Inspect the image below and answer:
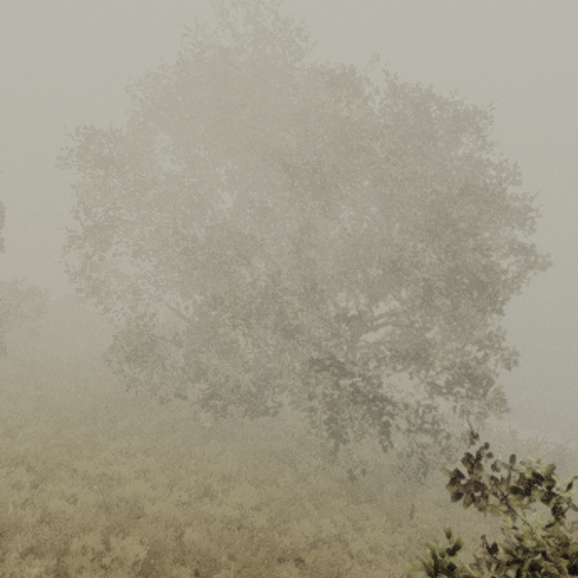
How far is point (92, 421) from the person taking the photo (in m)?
16.1

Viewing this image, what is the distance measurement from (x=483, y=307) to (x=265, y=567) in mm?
7662

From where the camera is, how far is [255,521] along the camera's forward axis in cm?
1149

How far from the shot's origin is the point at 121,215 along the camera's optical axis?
68.9 feet

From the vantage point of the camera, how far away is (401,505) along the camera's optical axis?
14382mm

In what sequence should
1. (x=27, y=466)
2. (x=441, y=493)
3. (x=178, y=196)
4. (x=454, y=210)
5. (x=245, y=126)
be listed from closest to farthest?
(x=27, y=466), (x=454, y=210), (x=441, y=493), (x=245, y=126), (x=178, y=196)

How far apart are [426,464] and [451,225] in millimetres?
7375

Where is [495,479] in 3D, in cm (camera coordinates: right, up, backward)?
(235, -213, -589)

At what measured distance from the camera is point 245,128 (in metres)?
20.2

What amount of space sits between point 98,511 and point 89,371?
46.6ft

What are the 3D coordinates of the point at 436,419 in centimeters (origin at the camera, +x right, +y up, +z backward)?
(472, -403, -1658)

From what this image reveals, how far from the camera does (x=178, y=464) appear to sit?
46.3 feet

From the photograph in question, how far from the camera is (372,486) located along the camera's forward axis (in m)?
15.1

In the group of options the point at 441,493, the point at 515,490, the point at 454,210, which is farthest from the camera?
the point at 441,493

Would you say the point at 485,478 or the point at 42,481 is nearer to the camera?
the point at 485,478

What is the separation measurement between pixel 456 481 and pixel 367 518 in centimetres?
826

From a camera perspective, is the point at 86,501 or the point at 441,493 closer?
the point at 86,501

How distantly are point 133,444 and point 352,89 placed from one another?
10.6m

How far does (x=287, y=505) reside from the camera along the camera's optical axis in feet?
42.4

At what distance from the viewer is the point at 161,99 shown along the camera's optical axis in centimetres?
2212

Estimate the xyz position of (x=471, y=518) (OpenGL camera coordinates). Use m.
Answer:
(4.96, -6.06, -14.13)

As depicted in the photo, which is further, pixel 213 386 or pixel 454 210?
pixel 213 386

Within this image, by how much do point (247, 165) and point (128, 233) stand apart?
493 centimetres
